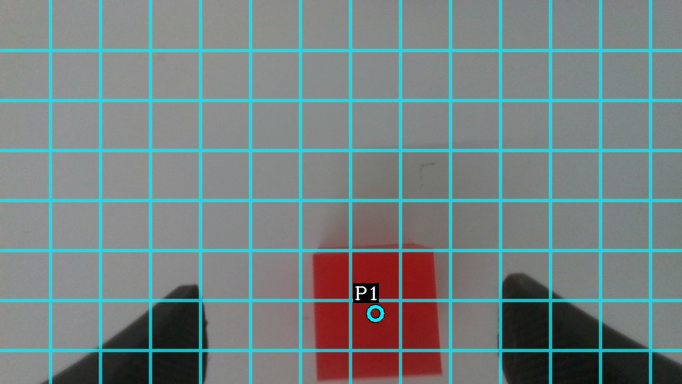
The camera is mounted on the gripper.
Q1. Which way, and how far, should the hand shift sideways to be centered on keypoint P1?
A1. 1.0 cm to the right.

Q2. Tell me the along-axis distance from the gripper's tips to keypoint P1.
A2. Approximately 6.1 cm.

